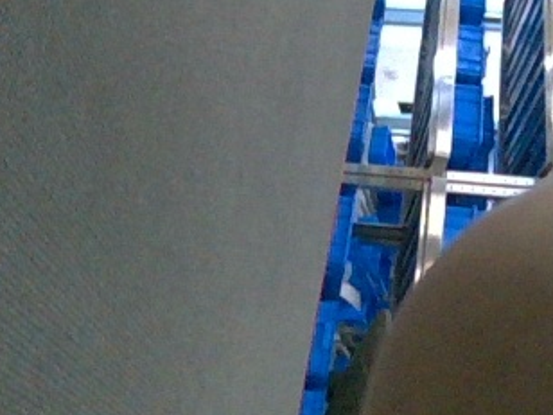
Question: Ranking the spot at pixel (424, 329) and the spot at pixel (268, 8) by distance from the camera, which comes out farther?
Answer: spot at pixel (268, 8)

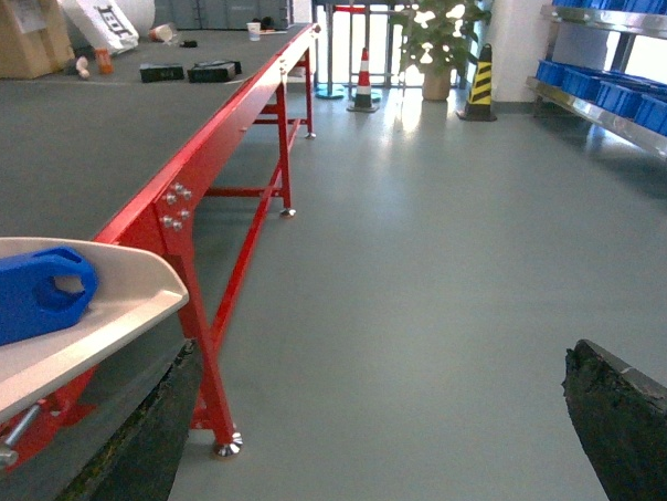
Question: Ranking the spot at pixel (102, 426) and the spot at pixel (125, 156) by distance from the camera, which comes out farther?
Answer: spot at pixel (125, 156)

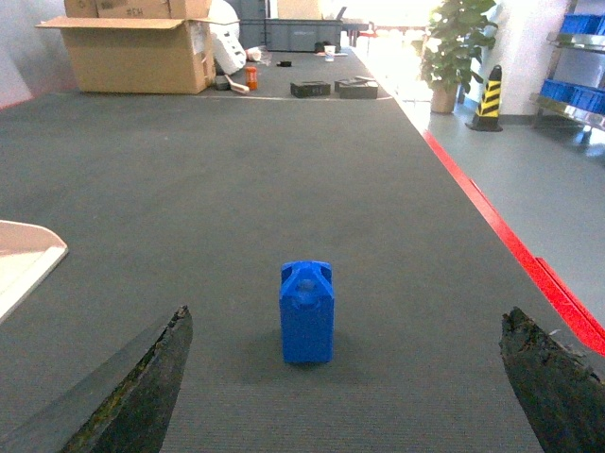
Question: Ranking the spot at pixel (449, 280) and the spot at pixel (282, 201) by distance from the camera, which comes out farther?
Answer: spot at pixel (282, 201)

